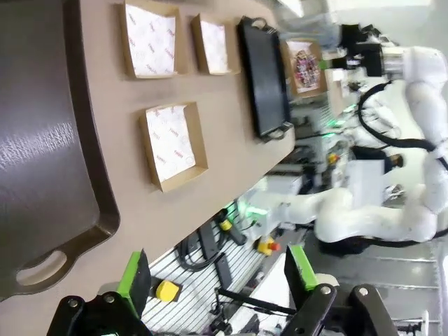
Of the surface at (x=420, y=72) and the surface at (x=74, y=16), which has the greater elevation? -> surface at (x=420, y=72)
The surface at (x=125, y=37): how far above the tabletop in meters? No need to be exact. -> 0.02
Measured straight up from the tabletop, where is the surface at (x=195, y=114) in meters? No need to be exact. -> 0.02
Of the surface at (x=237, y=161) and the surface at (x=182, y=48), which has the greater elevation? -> surface at (x=182, y=48)
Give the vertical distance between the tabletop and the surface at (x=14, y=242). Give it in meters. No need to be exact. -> 0.00
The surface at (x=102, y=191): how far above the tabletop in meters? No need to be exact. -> 0.02
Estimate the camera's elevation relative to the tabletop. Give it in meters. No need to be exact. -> 0.35
